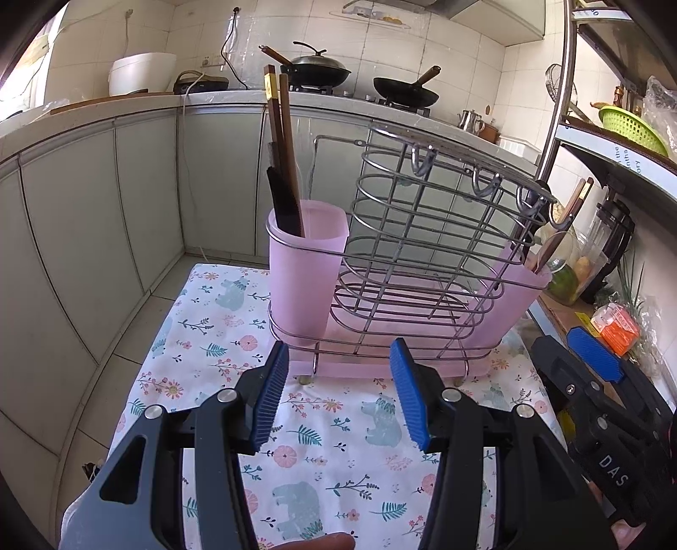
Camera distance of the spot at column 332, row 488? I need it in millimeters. about 171 millimeters
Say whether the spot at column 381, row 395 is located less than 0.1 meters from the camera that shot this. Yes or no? no
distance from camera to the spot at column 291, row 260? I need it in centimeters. about 17.8 centimeters
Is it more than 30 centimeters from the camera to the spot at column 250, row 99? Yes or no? yes
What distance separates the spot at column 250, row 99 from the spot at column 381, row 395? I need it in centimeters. about 97.5 centimeters
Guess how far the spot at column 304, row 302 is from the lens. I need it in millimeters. about 207 millimeters
